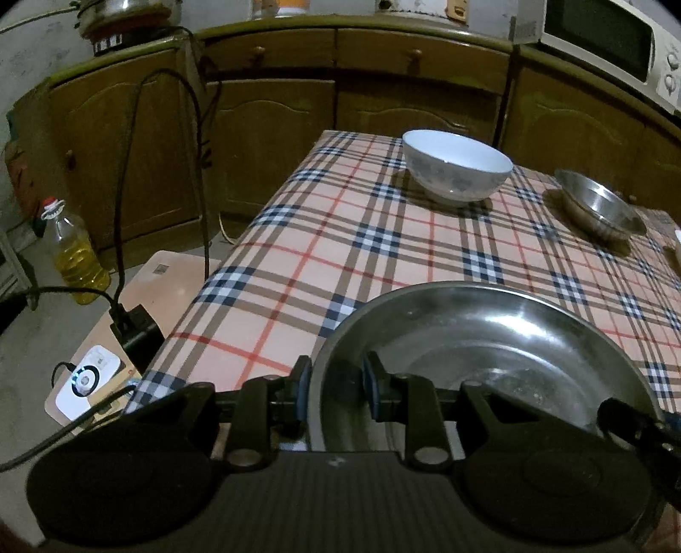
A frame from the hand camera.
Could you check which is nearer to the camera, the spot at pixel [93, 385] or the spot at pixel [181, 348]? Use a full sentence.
In this photo, of the spot at pixel [93, 385] and the spot at pixel [181, 348], the one closer to the camera is the spot at pixel [181, 348].
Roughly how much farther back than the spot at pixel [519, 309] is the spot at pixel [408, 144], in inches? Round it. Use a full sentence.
Subtracting the depth of the spot at pixel [519, 309] from that of the spot at pixel [408, 144] gives 4 inches.
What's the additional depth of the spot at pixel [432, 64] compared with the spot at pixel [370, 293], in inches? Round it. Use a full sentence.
From the viewpoint, the spot at pixel [432, 64] is farther than the spot at pixel [370, 293] by approximately 11 inches.
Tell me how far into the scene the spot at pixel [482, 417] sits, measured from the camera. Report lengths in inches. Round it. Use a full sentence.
The depth of the spot at pixel [482, 417] is 3 inches.
